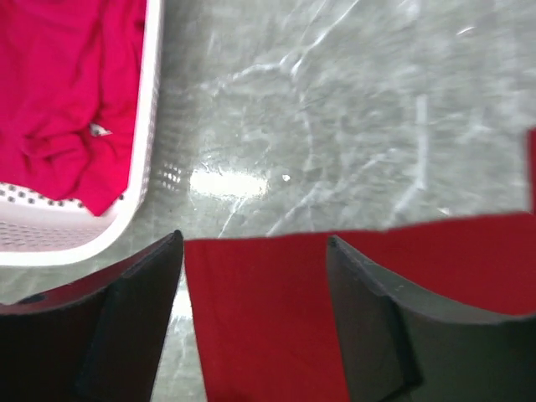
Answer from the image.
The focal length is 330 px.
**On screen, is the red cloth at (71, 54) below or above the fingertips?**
above

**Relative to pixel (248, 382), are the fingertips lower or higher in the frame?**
higher

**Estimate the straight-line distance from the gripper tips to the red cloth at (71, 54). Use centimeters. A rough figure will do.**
approx. 29 centimeters

